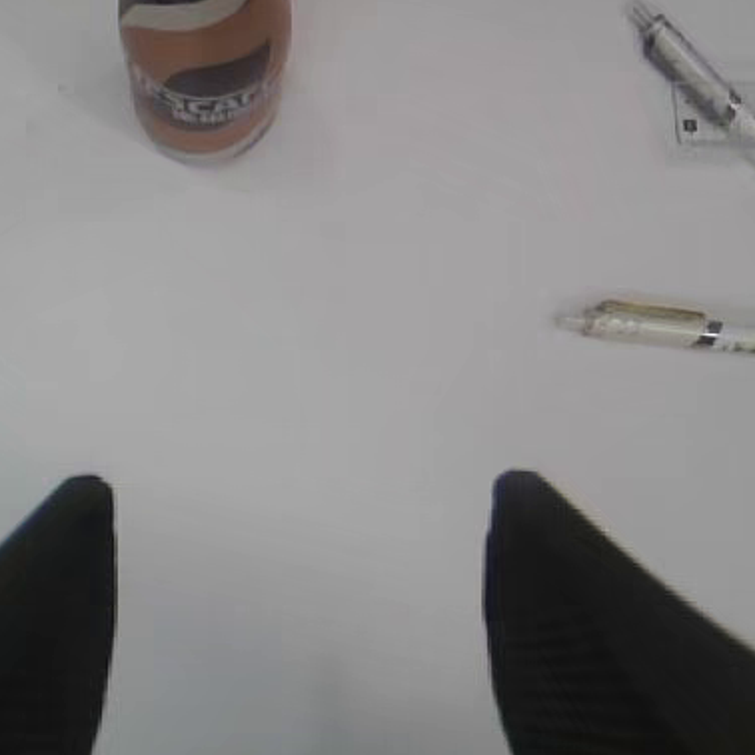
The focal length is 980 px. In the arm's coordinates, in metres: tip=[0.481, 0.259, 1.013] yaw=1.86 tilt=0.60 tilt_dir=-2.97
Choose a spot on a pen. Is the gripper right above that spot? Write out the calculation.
Pen: at (666, 46)
Where the gripper would land: (233, 520)
Error right in the image ≈ 0.175 m
Error up in the image ≈ 0.195 m
Image right, in the arm's axes = (cos(yaw), sin(yaw)) = (cos(1.86), sin(1.86)) = (-0.285, 0.958)
Image up, in the arm's axes = (-sin(yaw), cos(yaw)) = (-0.958, -0.285)
Move = error right * image right + error up * image up = 0.175 * (-0.285, 0.958) + 0.195 * (-0.958, -0.285) = (-0.237, 0.112) m
New position = tip + move = (0.481, 0.259) + (-0.237, 0.112) = (0.244, 0.371) m
Length of the move = sqrt((-0.237)^2 + 0.112^2) = 0.262 m
Lined up (within 0.02 m)? 0.262 >= 0.02, so no
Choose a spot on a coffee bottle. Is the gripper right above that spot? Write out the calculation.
Coffee bottle: at (204, 8)
Where the gripper would land: (233, 520)
Error right in the image ≈ -0.016 m
Error up in the image ≈ 0.146 m
Image right, in the arm's axes = (cos(yaw), sin(yaw)) = (cos(1.86), sin(1.86)) = (-0.285, 0.958)
Image up, in the arm's axes = (-sin(yaw), cos(yaw)) = (-0.958, -0.285)
Move = error right * image right + error up * image up = -0.016 * (-0.285, 0.958) + 0.146 * (-0.958, -0.285) = (-0.135, -0.057) m
New position = tip + move = (0.481, 0.259) + (-0.135, -0.057) = (0.346, 0.202) m
Length of the move = sqrt((-0.135)^2 + (-0.057)^2) = 0.147 m
Lined up (within 0.02 m)? 0.147 >= 0.02, so no
